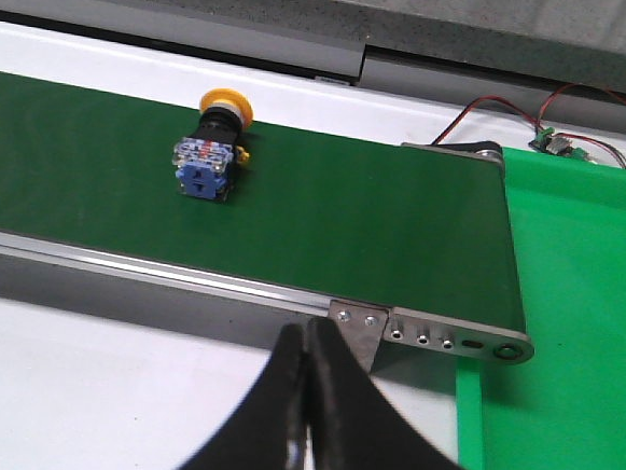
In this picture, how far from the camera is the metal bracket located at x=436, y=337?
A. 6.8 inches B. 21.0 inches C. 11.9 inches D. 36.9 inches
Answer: C
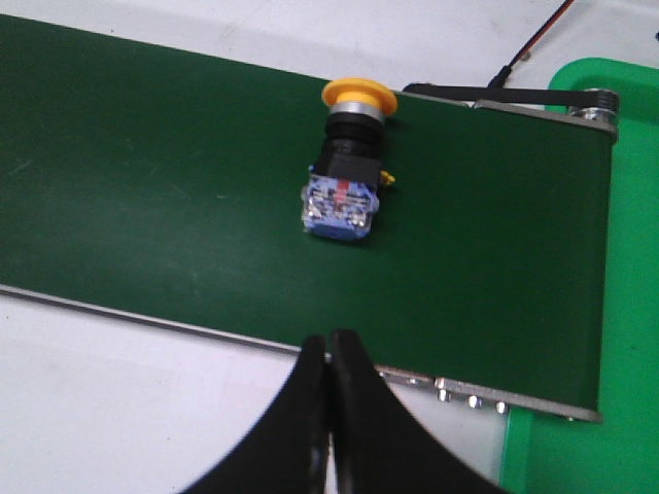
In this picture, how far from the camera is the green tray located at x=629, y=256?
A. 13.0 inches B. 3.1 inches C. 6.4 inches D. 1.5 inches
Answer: A
